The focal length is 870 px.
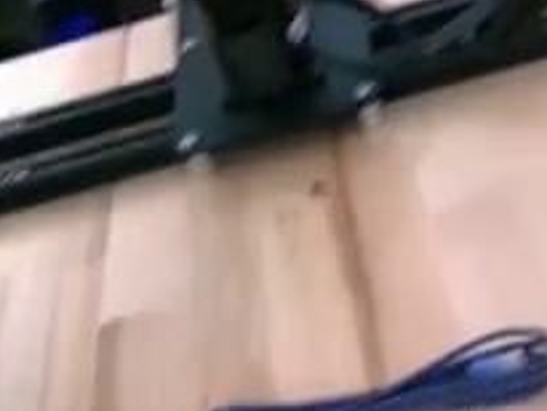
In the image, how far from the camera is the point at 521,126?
0.491 metres

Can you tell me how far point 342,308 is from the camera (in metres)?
0.435

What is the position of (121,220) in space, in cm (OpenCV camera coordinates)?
(-8.8, 1.0, 54.9)

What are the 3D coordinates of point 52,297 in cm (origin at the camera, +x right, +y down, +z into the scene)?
(-12.1, 5.3, 51.7)

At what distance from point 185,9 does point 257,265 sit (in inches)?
10.07

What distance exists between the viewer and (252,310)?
0.456m

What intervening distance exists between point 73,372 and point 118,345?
2.6 cm

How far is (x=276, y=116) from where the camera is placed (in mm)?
533

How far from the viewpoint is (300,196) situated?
511 mm

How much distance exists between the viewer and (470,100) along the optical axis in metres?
0.525

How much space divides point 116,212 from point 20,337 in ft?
0.322

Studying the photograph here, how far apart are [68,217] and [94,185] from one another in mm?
27

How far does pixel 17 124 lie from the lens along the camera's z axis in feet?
2.081

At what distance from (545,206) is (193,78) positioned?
253 millimetres

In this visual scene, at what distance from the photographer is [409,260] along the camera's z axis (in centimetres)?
44.4

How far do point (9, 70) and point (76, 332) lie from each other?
0.997 ft

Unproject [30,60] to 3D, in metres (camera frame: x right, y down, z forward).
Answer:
(-0.179, -0.108, 0.728)

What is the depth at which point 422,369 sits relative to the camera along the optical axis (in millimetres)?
375
